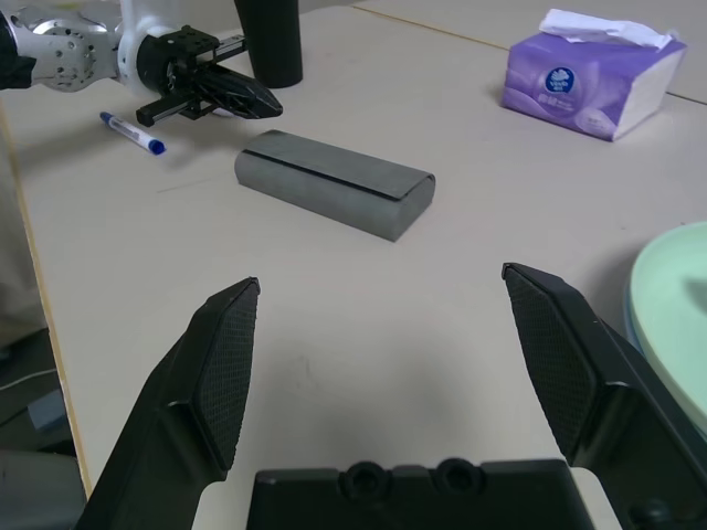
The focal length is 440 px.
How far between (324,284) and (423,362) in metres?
0.083

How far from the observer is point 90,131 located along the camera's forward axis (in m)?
0.478

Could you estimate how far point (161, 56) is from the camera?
33.4cm

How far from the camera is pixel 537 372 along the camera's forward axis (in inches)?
4.21

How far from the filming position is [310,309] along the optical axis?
0.261 m

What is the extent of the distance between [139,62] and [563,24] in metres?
0.381

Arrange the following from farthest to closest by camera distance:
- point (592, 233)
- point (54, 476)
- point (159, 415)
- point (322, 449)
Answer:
1. point (54, 476)
2. point (592, 233)
3. point (322, 449)
4. point (159, 415)

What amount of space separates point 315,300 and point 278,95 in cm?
34.4

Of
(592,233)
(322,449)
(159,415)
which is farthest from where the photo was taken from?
(592,233)

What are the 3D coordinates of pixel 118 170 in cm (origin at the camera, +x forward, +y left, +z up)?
(41.0, 21.8, 9.0)

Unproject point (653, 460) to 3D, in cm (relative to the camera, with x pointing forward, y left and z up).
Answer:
(7.1, -5.0, -3.2)

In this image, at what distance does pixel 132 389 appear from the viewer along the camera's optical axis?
22.6cm

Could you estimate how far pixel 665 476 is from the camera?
0.068 meters

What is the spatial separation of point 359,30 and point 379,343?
62.7 cm

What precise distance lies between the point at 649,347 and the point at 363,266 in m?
0.160

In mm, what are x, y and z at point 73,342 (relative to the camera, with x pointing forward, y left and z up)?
(256, 164, -47)

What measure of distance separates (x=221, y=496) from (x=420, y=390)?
10.2 centimetres

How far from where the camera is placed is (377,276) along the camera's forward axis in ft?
0.914

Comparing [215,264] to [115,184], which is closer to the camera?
[215,264]

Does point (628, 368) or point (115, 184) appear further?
point (115, 184)

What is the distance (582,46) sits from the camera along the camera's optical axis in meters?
0.390

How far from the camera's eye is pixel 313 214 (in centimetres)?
33.4
